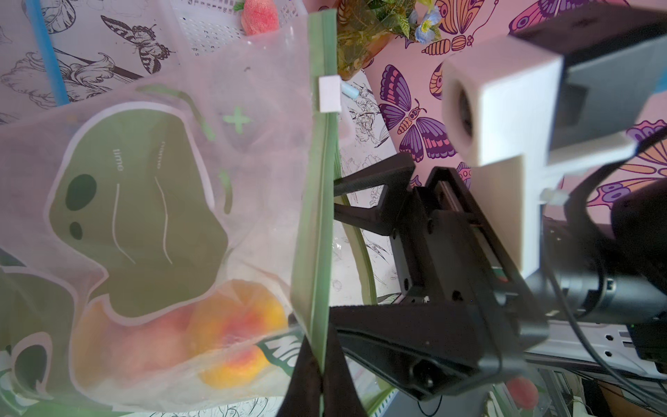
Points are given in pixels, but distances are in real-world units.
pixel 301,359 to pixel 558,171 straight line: 9.9 cm
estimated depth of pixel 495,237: 11.2 cm
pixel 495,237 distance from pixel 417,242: 5.3 cm
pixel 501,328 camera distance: 8.7 cm
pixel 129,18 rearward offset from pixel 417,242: 18.9 cm
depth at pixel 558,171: 7.4 cm
